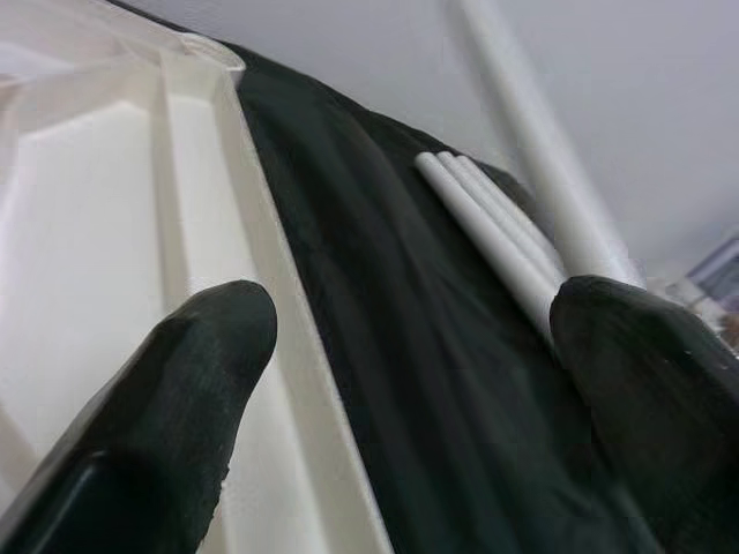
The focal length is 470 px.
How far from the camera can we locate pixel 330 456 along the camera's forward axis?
0.196m

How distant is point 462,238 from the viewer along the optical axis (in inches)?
19.01

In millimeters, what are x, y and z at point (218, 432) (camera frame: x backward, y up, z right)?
(-73, -24, -24)

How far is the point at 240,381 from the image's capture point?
0.272 feet

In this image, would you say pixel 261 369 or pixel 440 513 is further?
pixel 440 513

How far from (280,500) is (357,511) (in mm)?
31

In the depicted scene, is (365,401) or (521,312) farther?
(521,312)

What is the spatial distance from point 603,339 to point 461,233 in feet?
1.353

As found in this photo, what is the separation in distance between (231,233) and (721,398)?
25.5 cm

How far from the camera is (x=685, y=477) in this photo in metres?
0.065

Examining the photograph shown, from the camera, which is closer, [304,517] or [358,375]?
[304,517]

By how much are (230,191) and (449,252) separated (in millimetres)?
219

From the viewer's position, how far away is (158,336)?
0.070 metres

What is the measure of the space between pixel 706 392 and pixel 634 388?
12 millimetres

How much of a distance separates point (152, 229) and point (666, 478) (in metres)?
0.262

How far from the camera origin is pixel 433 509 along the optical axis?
0.757 feet

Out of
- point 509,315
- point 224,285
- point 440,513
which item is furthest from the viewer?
point 509,315

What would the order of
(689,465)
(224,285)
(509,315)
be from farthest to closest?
(509,315) > (224,285) > (689,465)

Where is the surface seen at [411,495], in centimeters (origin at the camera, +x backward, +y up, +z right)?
(-22.9, -10.6, 1.8)

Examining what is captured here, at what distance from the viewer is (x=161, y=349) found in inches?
2.64

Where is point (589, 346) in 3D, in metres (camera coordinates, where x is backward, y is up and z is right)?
(-0.086, -0.013, 0.039)

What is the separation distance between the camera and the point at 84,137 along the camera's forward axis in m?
0.293

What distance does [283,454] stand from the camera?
0.625ft
